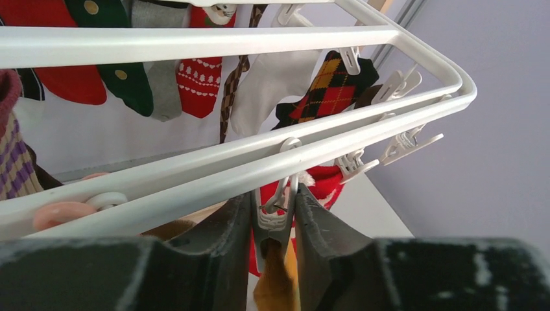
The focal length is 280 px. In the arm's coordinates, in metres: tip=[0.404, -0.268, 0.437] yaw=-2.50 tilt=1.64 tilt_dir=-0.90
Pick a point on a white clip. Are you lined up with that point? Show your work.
White clip: at (272, 224)
Where the gripper would land if it went straight down: (273, 189)
Error right in the picture ≈ -0.004 m
Error up in the picture ≈ -0.027 m
Picture right, in the arm's axes = (cos(yaw), sin(yaw)) = (cos(-2.50), sin(-2.50)) = (-0.801, -0.598)
Picture up, in the arm's axes = (-sin(yaw), cos(yaw)) = (0.598, -0.801)
Move = error right × picture right + error up × picture up = -0.004 × (-0.801, -0.598) + (-0.027) × (0.598, -0.801) = (-0.013, 0.024) m
Goal = tip + move = (0.404, -0.268) + (-0.013, 0.024) = (0.391, -0.244) m
Length of the move = √((-0.013)² + 0.024²) = 0.027 m
Lined up (within 0.02 m)? 0.027 ≥ 0.02, so no
